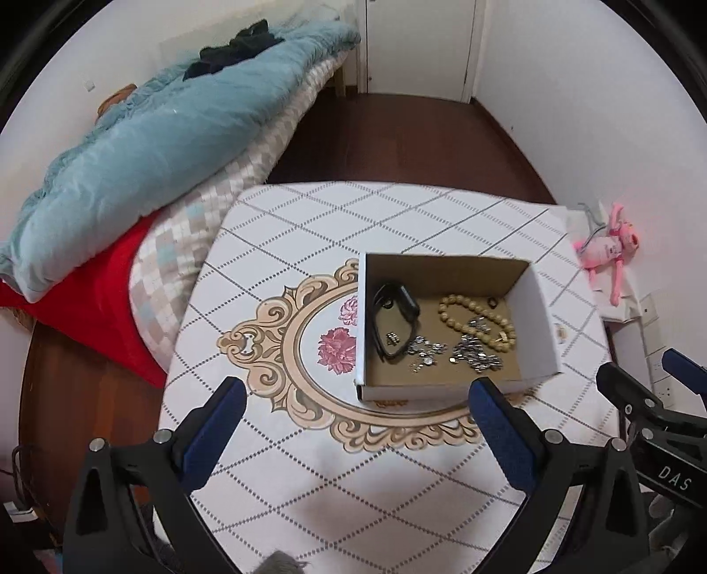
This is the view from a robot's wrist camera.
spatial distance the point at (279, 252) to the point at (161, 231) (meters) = 0.20
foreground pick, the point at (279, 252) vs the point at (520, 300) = point at (520, 300)
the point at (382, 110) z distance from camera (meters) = 1.51
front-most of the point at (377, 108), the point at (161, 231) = point at (161, 231)
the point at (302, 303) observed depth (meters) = 0.30
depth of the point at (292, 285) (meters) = 0.31
